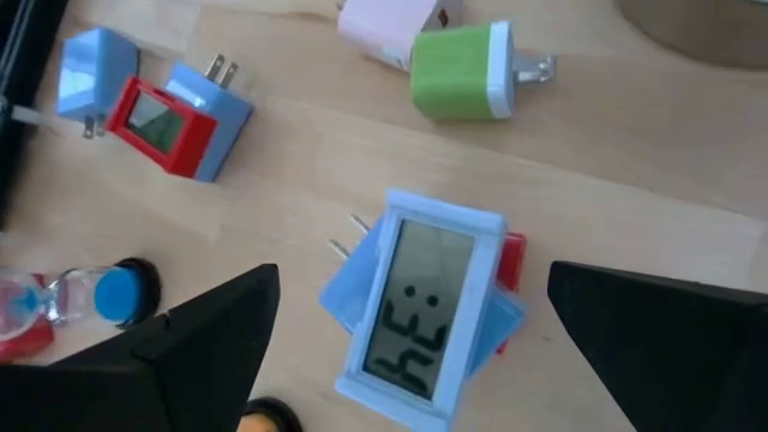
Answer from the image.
(1) Compared with panning right, does panning the camera left carry more or less chance of the red-and-blue block at pixel (156, 114) blocking the middle of the view?
A) more
B) less
Solution: A)
(2) To give the green-and-pink plug at pixel (462, 65) more sideways clearance from the red-and-blue block at pixel (156, 114), which way should the green-and-pink plug at pixel (462, 65) be slid in the image, left or right?
A) right
B) left
Solution: A)
(3) Tearing strips off a print of this image starting at its top, which of the green-and-pink plug at pixel (462, 65) or the grey display at pixel (423, 307) is torn away first?
A) the green-and-pink plug
B) the grey display
Solution: A)
(4) Printing this photo line by line beginning at the top, would the green-and-pink plug at pixel (462, 65) start printing later than the grey display at pixel (423, 307)?
A) yes
B) no
Solution: B)
